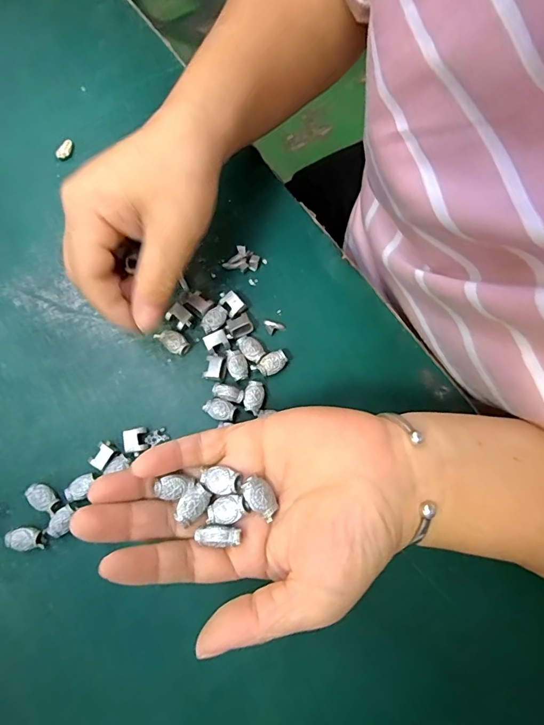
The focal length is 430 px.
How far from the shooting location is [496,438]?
0.649ft

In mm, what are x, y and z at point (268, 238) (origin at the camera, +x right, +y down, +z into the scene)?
(-2, -86, 295)

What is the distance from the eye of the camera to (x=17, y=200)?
1.008 feet

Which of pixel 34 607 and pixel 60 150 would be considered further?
pixel 60 150

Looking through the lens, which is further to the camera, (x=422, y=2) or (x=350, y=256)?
(x=350, y=256)

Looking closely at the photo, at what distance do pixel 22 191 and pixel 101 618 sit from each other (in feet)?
0.952

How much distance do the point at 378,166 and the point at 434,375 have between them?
0.130 m

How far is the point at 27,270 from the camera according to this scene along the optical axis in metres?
0.294

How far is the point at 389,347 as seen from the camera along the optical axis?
279 millimetres

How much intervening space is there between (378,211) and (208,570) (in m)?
0.259

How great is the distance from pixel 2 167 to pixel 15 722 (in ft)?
1.165

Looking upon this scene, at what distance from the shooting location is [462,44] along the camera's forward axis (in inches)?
6.68

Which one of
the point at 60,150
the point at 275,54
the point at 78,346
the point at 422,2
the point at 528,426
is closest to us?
the point at 422,2

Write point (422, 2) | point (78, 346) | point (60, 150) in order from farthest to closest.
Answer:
point (60, 150)
point (78, 346)
point (422, 2)

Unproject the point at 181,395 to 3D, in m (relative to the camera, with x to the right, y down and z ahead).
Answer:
(-0.058, 0.021, 0.272)

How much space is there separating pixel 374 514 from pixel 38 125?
0.352 meters

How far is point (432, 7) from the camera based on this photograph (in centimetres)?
16.9

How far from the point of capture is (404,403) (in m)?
0.270

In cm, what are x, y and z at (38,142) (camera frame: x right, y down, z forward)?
(-17.1, -16.1, 31.3)

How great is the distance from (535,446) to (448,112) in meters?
0.158

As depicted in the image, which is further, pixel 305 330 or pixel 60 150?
pixel 60 150

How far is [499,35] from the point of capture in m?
0.160

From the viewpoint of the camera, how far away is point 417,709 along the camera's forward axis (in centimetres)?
24.0
